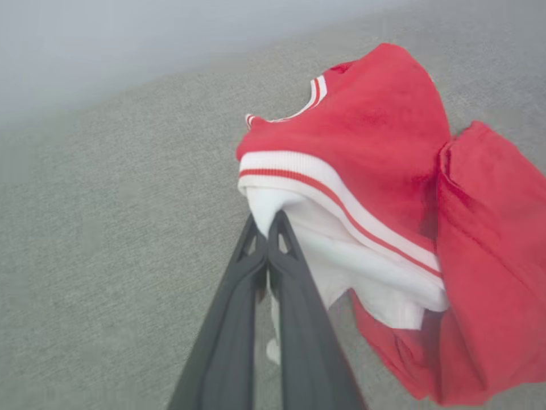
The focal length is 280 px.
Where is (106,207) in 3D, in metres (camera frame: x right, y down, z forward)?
(-0.143, 0.002, 0.241)

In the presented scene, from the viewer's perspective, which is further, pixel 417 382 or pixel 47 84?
pixel 47 84

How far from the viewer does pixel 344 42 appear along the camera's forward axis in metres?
0.33

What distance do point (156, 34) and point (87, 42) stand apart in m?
0.09

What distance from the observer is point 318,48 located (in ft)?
1.07

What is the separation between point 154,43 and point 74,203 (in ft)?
0.99

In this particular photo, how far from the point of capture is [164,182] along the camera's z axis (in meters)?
0.25

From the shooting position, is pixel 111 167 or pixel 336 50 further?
pixel 336 50

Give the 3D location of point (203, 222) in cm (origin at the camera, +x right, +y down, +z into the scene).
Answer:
(-5.6, 1.4, 22.9)

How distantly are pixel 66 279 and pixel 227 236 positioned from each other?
0.13 m

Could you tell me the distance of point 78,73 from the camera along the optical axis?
40.9 cm

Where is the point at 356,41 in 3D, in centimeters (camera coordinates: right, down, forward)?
(10.3, -20.2, 33.0)

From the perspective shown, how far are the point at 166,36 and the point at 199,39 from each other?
5.1 cm

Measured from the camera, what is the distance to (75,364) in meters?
0.19

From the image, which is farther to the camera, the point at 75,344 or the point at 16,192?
the point at 16,192

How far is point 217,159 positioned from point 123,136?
10.5cm

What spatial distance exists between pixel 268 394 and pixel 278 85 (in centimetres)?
27.9

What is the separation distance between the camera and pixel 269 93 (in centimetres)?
29.2

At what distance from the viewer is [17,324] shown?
20.3cm

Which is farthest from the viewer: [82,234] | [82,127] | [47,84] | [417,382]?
[47,84]

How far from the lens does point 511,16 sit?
0.35 metres

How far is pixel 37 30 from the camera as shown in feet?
1.13

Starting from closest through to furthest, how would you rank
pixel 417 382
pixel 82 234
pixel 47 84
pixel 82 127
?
1. pixel 417 382
2. pixel 82 234
3. pixel 82 127
4. pixel 47 84
